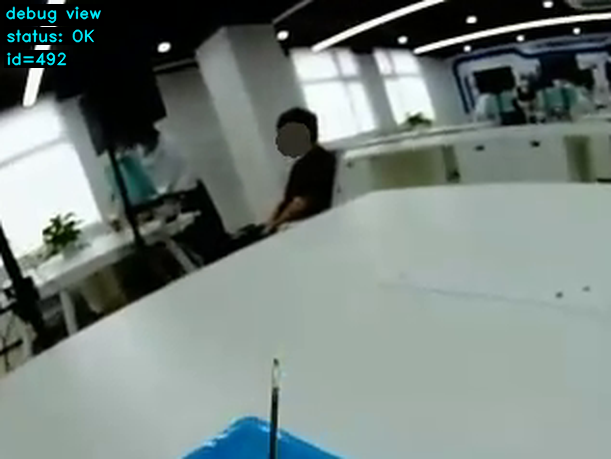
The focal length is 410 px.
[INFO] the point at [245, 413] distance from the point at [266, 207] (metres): 3.95
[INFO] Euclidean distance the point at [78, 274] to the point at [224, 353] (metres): 1.72
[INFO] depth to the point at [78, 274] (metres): 1.78
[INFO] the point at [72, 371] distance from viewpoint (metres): 0.47
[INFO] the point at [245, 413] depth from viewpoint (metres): 0.30
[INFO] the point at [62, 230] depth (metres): 2.68
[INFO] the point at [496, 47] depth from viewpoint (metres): 5.27
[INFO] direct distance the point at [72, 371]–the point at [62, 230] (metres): 2.67
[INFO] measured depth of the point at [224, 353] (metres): 0.41
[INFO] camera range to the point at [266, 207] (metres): 4.22
